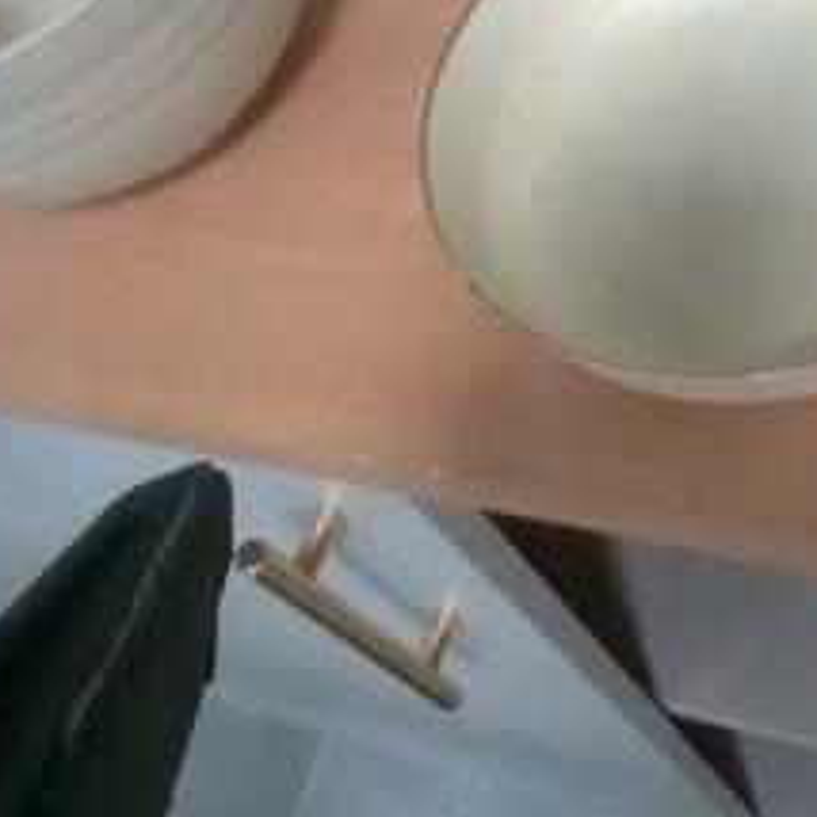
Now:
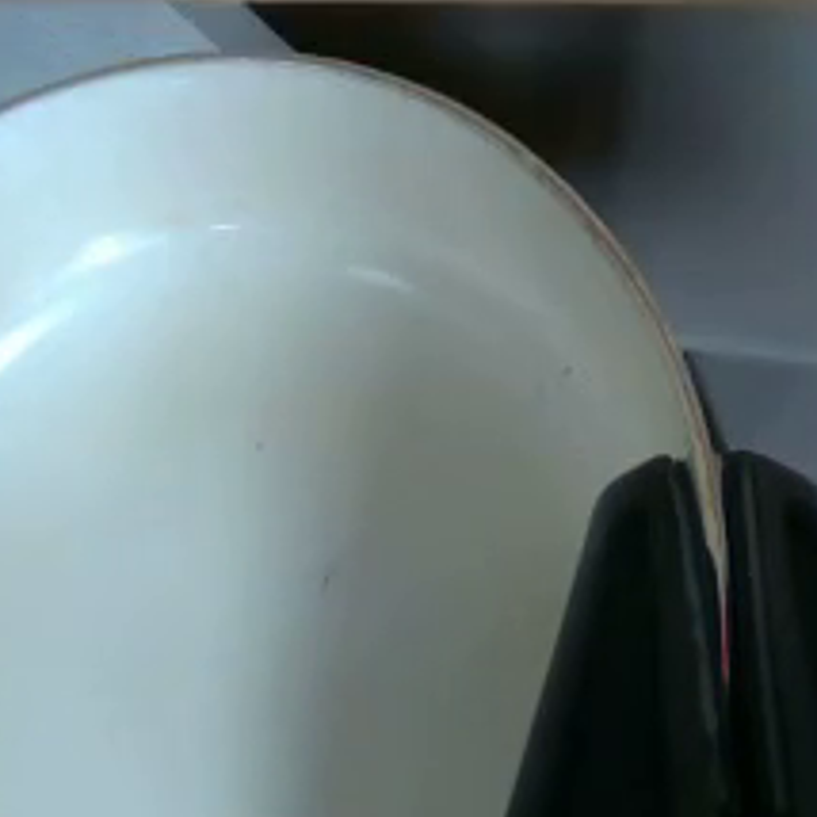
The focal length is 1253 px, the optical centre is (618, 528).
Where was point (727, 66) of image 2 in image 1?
hidden
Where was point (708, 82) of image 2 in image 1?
hidden
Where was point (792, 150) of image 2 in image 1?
out of view
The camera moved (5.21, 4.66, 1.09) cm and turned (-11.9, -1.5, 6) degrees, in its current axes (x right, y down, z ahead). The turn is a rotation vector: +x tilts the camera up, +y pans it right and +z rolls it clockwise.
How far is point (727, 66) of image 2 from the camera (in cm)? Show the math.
Same point in image 1: hidden, so can't triangulate
Depth: about 62.3 cm
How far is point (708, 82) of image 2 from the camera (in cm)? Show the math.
Same point in image 1: hidden, so can't triangulate
Depth: about 62.4 cm
